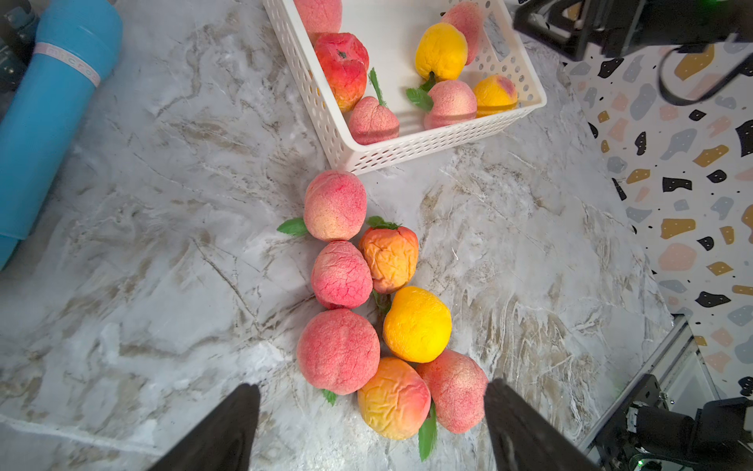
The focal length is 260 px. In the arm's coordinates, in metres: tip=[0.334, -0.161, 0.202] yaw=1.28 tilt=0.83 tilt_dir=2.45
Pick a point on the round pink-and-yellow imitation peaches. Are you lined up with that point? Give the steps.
Round pink-and-yellow imitation peaches: at (338, 350)
Where the gripper would land if it went straight down: (305, 356)
Error right in the image ≈ 0.024 m
Error up in the image ≈ 0.005 m
Image right, in the arm's axes = (cos(yaw), sin(yaw)) = (cos(1.28), sin(1.28)) = (0.287, 0.958)
Image up, in the arm's axes = (-sin(yaw), cos(yaw)) = (-0.958, 0.287)
Move = error right × image right + error up × image up = 0.024 × (0.287, 0.958) + 0.005 × (-0.958, 0.287) = (0.002, 0.024) m
New position = tip + move = (0.334, -0.161) + (0.002, 0.024) = (0.336, -0.137) m
Length of the move = √(0.002² + 0.024²) = 0.024 m
Lined up (within 0.02 m)? 0.024 ≥ 0.02, so no
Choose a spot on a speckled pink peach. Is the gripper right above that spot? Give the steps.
Speckled pink peach: at (452, 391)
Where the gripper would land if it went straight down: (305, 356)
Error right in the image ≈ 0.133 m
Error up in the image ≈ -0.031 m
Image right, in the arm's axes = (cos(yaw), sin(yaw)) = (cos(1.28), sin(1.28)) = (0.287, 0.958)
Image up, in the arm's axes = (-sin(yaw), cos(yaw)) = (-0.958, 0.287)
Move = error right × image right + error up × image up = 0.133 × (0.287, 0.958) + (-0.031) × (-0.958, 0.287) = (0.068, 0.119) m
New position = tip + move = (0.334, -0.161) + (0.068, 0.119) = (0.402, -0.042) m
Length of the move = √(0.068² + 0.119²) = 0.137 m
Lined up (within 0.02 m)? 0.137 ≥ 0.02, so no
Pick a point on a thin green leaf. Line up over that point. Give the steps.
Thin green leaf: at (428, 434)
Where the gripper would land if it went straight down: (305, 356)
Error right in the image ≈ 0.122 m
Error up in the image ≈ -0.071 m
Image right, in the arm's axes = (cos(yaw), sin(yaw)) = (cos(1.28), sin(1.28)) = (0.287, 0.958)
Image up, in the arm's axes = (-sin(yaw), cos(yaw)) = (-0.958, 0.287)
Move = error right × image right + error up × image up = 0.122 × (0.287, 0.958) + (-0.071) × (-0.958, 0.287) = (0.103, 0.096) m
New position = tip + move = (0.334, -0.161) + (0.103, 0.096) = (0.437, -0.065) m
Length of the move = √(0.103² + 0.096²) = 0.141 m
Lined up before moving (within 0.02 m)? 0.141 ≥ 0.02, so no
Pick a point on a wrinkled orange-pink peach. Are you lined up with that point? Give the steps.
Wrinkled orange-pink peach: at (392, 397)
Where the gripper would land if it went straight down: (305, 356)
Error right in the image ≈ 0.075 m
Error up in the image ≈ -0.033 m
Image right, in the arm's axes = (cos(yaw), sin(yaw)) = (cos(1.28), sin(1.28)) = (0.287, 0.958)
Image up, in the arm's axes = (-sin(yaw), cos(yaw)) = (-0.958, 0.287)
Move = error right × image right + error up × image up = 0.075 × (0.287, 0.958) + (-0.033) × (-0.958, 0.287) = (0.053, 0.062) m
New position = tip + move = (0.334, -0.161) + (0.053, 0.062) = (0.387, -0.099) m
Length of the move = √(0.053² + 0.062²) = 0.082 m
Lined up (within 0.02 m)? 0.082 ≥ 0.02, so no
